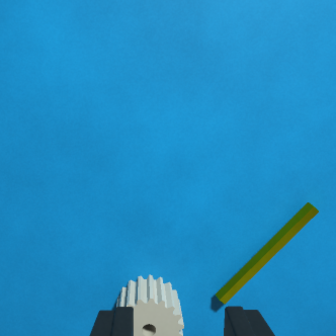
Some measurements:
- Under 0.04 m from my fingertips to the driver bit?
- No
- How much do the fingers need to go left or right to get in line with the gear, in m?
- Left by 0.007 m
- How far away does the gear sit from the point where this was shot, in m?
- 0.161 m
